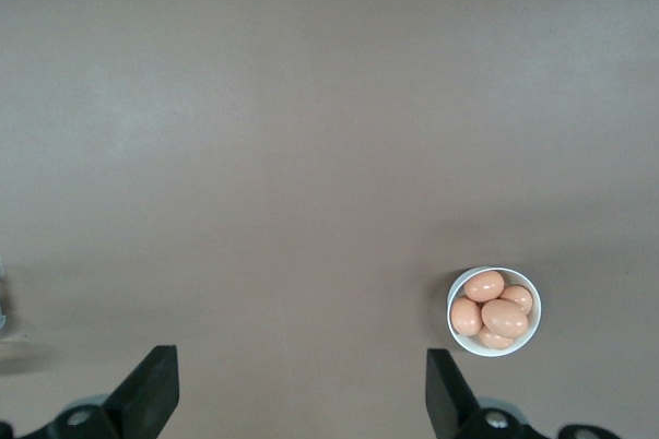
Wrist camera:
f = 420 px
The side-to-side move that centers the gripper on the white bowl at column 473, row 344 is 19.5 centimeters right.
The distance from the camera to the white bowl is 54.3 centimeters.
Counting only the direction the gripper points, the orange-brown egg at column 466, row 313 is ahead of the jaw tips by 35.2 centimeters.
